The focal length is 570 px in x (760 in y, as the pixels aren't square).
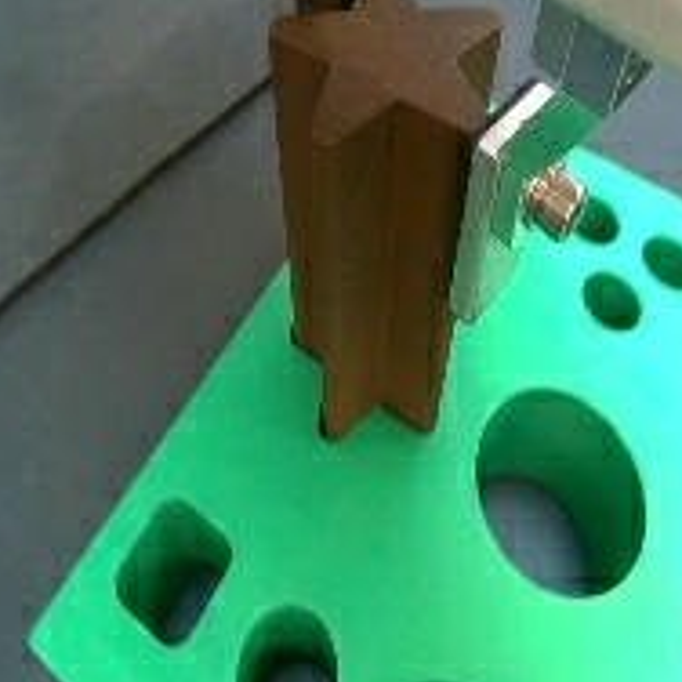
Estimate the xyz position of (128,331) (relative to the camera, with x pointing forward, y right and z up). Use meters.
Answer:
(0.263, -0.097, 0.003)

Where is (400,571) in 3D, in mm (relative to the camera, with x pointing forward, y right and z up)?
(165, 17, -50)

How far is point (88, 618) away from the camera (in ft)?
0.524

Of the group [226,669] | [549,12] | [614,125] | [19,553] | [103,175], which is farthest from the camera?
[614,125]

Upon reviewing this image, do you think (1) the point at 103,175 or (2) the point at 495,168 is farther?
(1) the point at 103,175

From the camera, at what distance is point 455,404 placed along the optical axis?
0.189 metres

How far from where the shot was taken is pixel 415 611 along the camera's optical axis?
0.160 metres

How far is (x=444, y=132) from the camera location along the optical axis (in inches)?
4.39

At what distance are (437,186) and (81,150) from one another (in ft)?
0.736

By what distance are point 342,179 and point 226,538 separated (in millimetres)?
95

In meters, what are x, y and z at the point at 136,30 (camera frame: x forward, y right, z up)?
(0.293, -0.106, 0.121)

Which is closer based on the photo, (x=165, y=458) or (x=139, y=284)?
(x=165, y=458)

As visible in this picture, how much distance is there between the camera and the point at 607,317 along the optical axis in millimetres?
225

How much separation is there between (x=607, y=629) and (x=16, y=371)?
24.3 cm

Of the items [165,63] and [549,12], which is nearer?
[549,12]

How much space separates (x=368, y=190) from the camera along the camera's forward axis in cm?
12.2

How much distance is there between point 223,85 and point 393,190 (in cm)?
23.1

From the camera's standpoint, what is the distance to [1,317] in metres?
0.267

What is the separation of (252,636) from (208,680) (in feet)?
0.047

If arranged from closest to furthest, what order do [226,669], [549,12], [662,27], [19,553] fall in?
[662,27] < [549,12] < [226,669] < [19,553]

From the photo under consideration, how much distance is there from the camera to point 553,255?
0.717 ft

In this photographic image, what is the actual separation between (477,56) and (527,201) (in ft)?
0.107

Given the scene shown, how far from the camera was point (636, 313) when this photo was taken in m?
0.210
